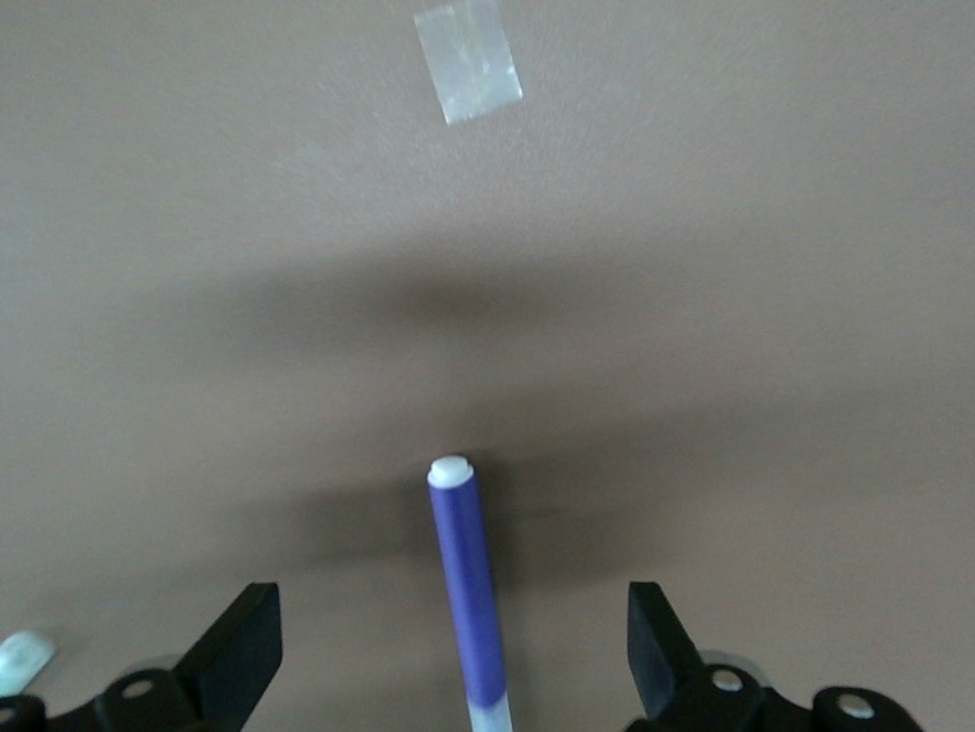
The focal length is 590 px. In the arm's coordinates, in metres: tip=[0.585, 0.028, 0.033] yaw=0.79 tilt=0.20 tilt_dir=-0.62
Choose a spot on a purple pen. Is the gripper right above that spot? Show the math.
Purple pen: at (468, 587)
Where the gripper would land: (457, 533)
Error right in the picture ≈ 0.003 m
Error up in the picture ≈ -0.021 m
Picture right, in the arm's axes = (cos(yaw), sin(yaw)) = (cos(0.79), sin(0.79)) = (0.704, 0.710)
Picture up, in the arm's axes = (-sin(yaw), cos(yaw)) = (-0.710, 0.704)
Move = error right × picture right + error up × picture up = 0.003 × (0.704, 0.710) + (-0.021) × (-0.710, 0.704) = (0.017, -0.013) m
Target = tip + move = (0.585, 0.028) + (0.017, -0.013) = (0.602, 0.015) m
Length of the move = √(0.017² + (-0.013)²) = 0.021 m
Lined up (within 0.02 m)? 0.021 ≥ 0.02, so no
